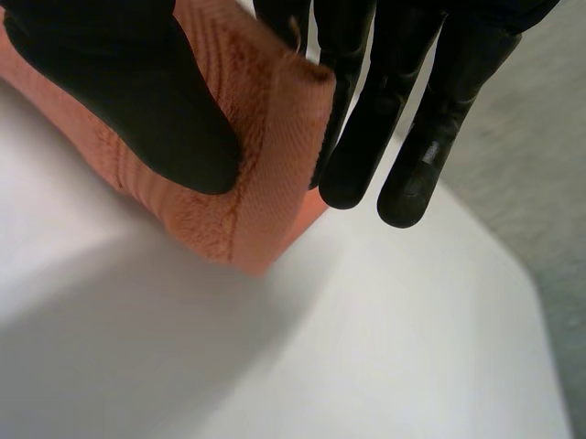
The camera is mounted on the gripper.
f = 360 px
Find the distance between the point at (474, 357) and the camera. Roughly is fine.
30 cm.
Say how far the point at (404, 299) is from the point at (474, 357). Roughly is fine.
8 cm.
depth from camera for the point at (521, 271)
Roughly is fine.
59 cm.
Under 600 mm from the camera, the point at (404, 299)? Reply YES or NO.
YES.
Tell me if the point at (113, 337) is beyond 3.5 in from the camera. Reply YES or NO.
YES.
